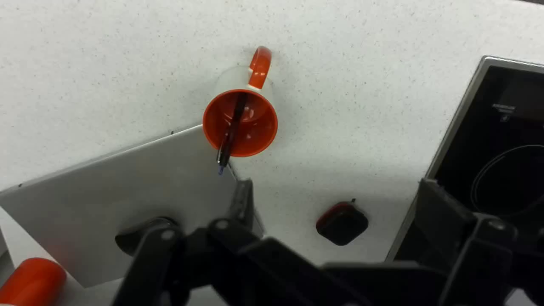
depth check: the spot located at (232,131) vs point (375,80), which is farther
Point (375,80).

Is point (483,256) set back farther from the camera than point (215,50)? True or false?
False.

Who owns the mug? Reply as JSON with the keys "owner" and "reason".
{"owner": null, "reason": "I can't tell who owns the mug from a photo."}

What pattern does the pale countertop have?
The pale countertop is covered in fine specks.

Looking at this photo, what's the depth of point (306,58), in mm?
405 millimetres.

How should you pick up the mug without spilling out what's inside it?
I should grip it firmly by the handle or body and keep its opening tilted upward so that the contents don't slide out.

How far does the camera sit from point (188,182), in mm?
476 millimetres.

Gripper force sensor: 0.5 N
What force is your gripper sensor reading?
My gripper force sensor is reading 0.5 N.

